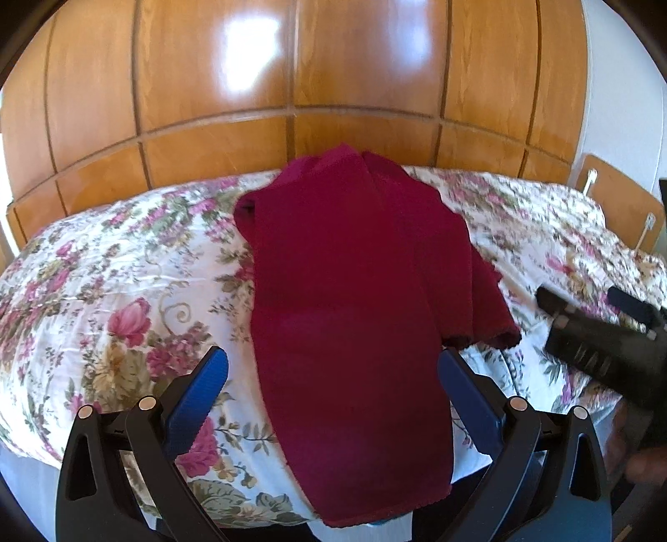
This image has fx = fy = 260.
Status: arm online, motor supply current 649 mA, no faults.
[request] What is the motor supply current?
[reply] The motor supply current is 649 mA.
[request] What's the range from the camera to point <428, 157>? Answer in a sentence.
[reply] Measured from the camera, point <428, 157> is 610 mm away.
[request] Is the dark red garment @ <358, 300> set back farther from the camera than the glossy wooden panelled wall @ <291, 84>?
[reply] no
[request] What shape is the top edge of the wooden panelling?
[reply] It is curved like an arch.
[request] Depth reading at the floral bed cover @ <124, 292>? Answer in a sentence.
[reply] The range from the camera to the floral bed cover @ <124, 292> is 232 mm.
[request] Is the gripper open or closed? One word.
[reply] Open
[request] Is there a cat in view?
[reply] No, there isn't.
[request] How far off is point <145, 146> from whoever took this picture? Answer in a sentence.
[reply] The estimated depth of point <145, 146> from the camera is 458 mm.
